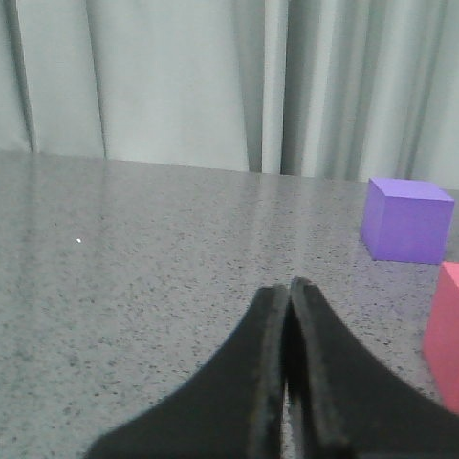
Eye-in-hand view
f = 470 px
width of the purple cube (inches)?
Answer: 3.1
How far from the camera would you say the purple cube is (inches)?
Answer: 15.7
